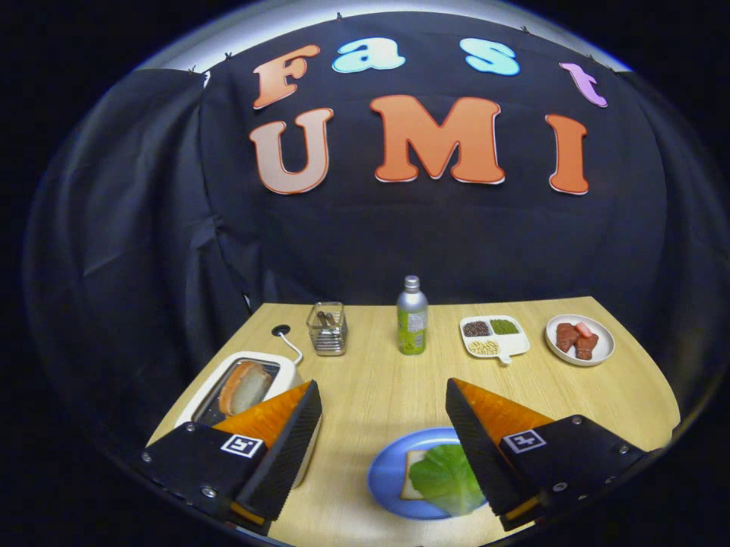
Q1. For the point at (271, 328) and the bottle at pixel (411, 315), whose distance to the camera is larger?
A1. Checking the point at (271, 328) against the bottle at pixel (411, 315), the farther from the camera turns out to be the point at (271, 328).

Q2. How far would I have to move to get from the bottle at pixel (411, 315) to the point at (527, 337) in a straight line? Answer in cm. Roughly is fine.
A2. The bottle at pixel (411, 315) and the point at (527, 337) are 31 cm apart.

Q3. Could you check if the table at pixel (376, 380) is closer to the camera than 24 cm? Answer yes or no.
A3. no

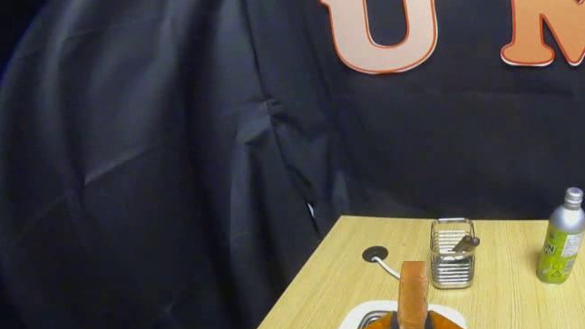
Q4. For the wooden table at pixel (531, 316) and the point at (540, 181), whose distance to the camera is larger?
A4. Checking the wooden table at pixel (531, 316) against the point at (540, 181), the farther from the camera turns out to be the point at (540, 181).

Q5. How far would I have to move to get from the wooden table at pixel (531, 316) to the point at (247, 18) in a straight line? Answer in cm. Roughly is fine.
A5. The wooden table at pixel (531, 316) and the point at (247, 18) are 107 cm apart.

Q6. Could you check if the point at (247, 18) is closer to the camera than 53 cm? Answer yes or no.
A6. no

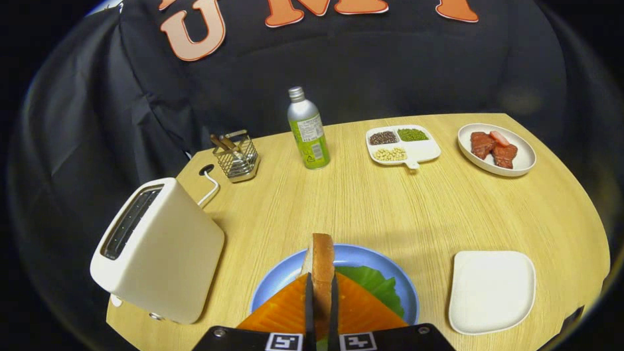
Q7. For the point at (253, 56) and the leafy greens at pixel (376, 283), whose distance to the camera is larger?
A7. Checking the point at (253, 56) against the leafy greens at pixel (376, 283), the farther from the camera turns out to be the point at (253, 56).

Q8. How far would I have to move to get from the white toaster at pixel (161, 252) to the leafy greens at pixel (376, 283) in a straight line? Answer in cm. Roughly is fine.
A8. The white toaster at pixel (161, 252) and the leafy greens at pixel (376, 283) are 26 cm apart.

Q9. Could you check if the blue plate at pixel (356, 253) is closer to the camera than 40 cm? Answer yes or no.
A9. yes

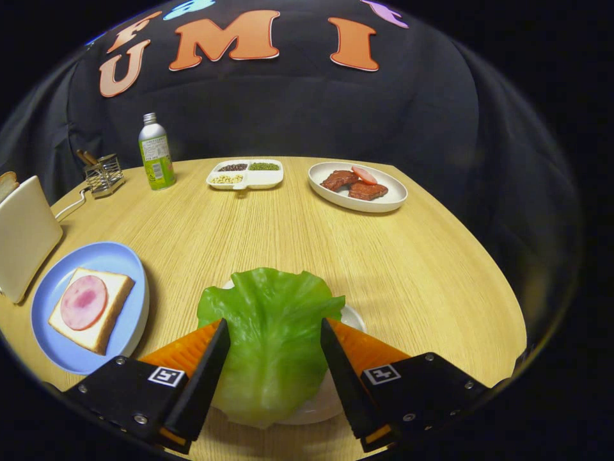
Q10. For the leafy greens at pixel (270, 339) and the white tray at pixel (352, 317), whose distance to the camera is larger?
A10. Checking the leafy greens at pixel (270, 339) against the white tray at pixel (352, 317), the farther from the camera turns out to be the white tray.

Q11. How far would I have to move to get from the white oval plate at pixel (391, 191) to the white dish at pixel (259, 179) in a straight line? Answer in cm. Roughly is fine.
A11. The white oval plate at pixel (391, 191) and the white dish at pixel (259, 179) are 28 cm apart.

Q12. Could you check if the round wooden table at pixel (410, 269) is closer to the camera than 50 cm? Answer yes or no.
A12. yes

